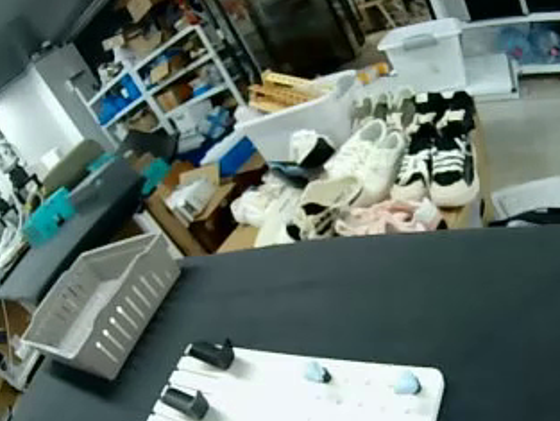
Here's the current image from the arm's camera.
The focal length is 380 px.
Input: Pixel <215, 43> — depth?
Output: 3.37 metres
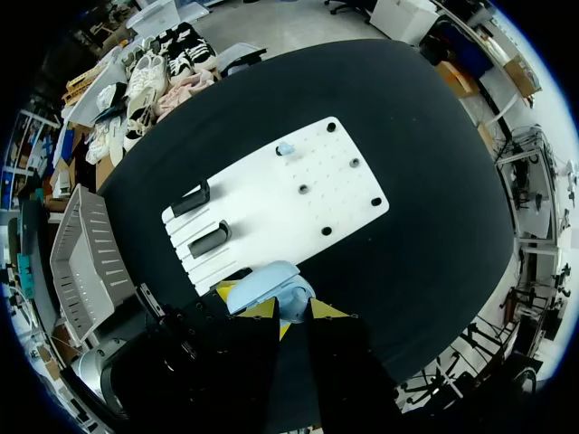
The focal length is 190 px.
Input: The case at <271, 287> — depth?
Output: 0.10 metres
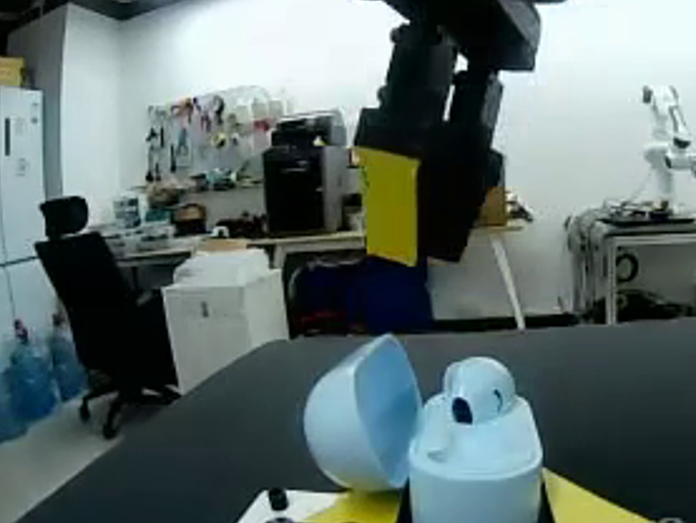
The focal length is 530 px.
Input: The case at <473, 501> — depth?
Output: 0.08 metres
